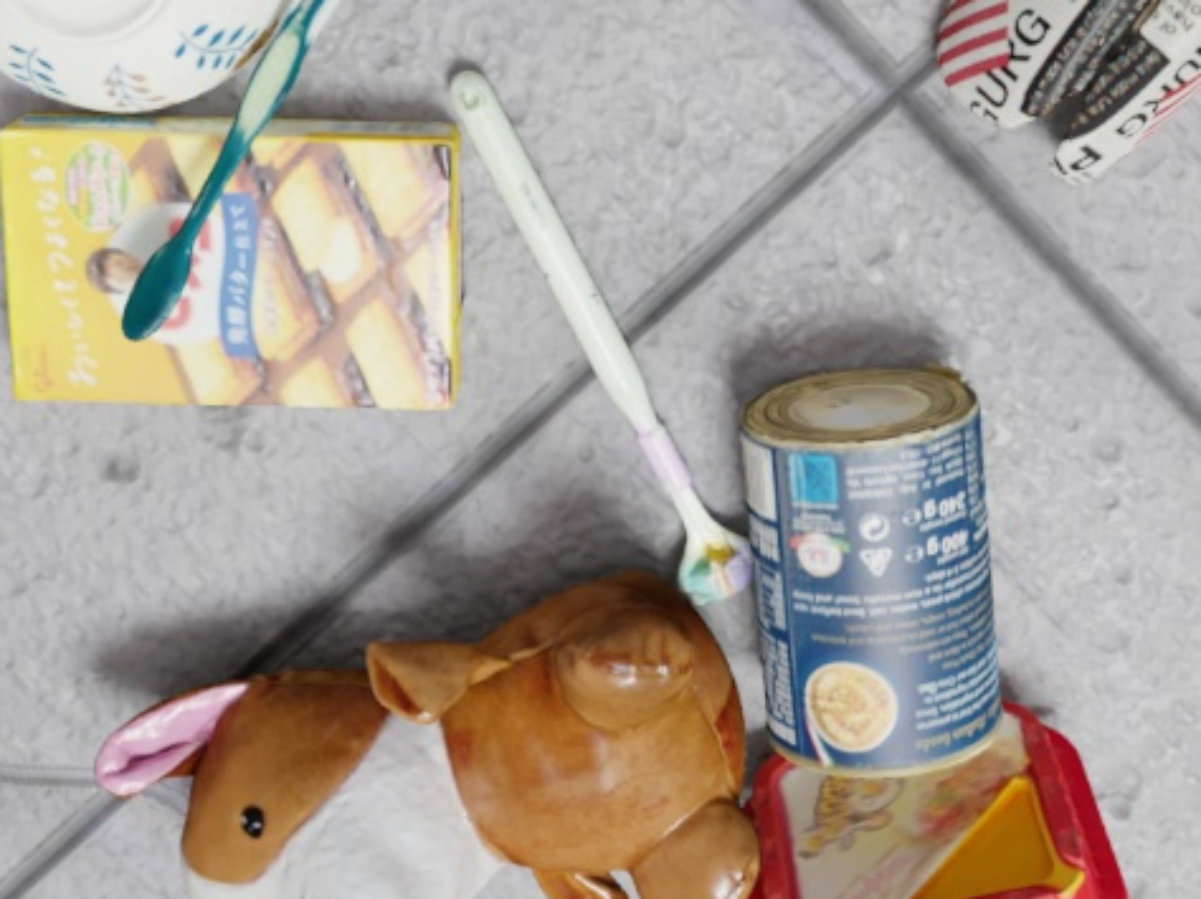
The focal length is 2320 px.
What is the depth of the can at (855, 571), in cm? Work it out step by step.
Edge pixels: (855, 369), (884, 774)
Actual size ≈ 12.7 cm
Size in the image = √((884 - 855)² + (774 - 369)²) = 406 px
Distance = focal length × actual size / size in the image = 2320 × 12.7 / 406 = 72.6 cm
